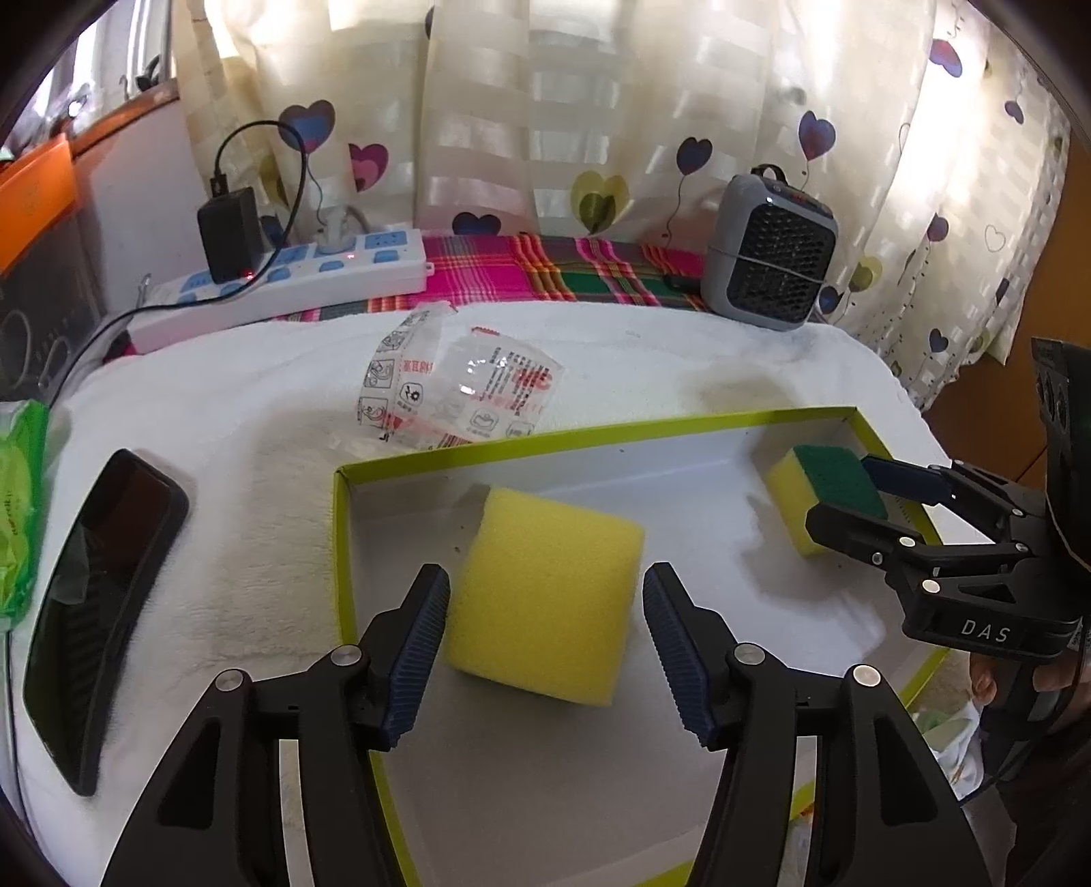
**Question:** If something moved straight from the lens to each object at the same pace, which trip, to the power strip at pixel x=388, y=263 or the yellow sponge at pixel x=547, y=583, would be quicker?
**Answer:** the yellow sponge

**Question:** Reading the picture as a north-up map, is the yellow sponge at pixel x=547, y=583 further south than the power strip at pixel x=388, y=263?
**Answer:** yes

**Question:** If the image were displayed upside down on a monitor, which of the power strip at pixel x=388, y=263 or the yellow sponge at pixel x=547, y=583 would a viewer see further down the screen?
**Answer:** the power strip

